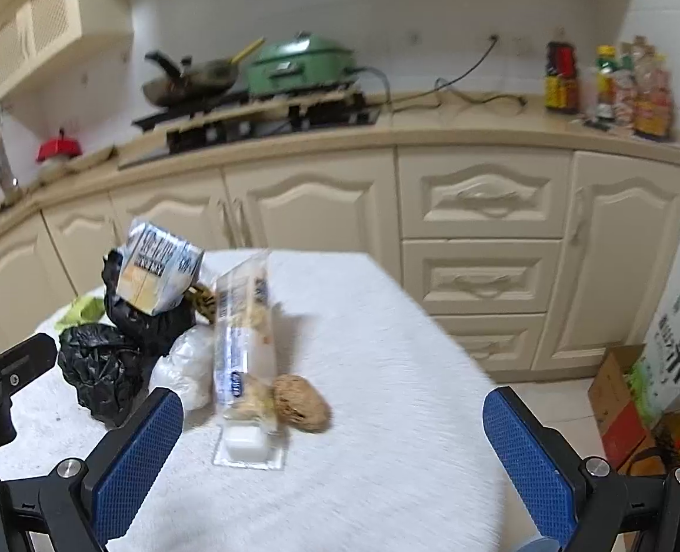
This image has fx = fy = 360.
(1) How far is point (77, 133) from point (217, 63)? (Unit: mm)
Solution: 1036
(2) What's the range from the camera to point (377, 224)? (Unit: mm)
Solution: 792
(3) Checking: how far is point (217, 63) from my camera right now? (Unit: mm)
Solution: 848
(4) Based on this photo, what's the distance between point (633, 342) and point (51, 439)? (Unit: mm)
Solution: 1319
(5) Tell me how far into the scene point (633, 342) sits, measured from the camera. (Unit: mm)
Solution: 840
(6) What's the depth of point (77, 133) in this frame? (Unit: mm)
Solution: 1313
(7) Which is at less depth: point (51, 439) or point (480, 514)?
Solution: point (480, 514)
(8) From this vantage point, how far off is point (43, 207)? (Unit: mm)
Solution: 921
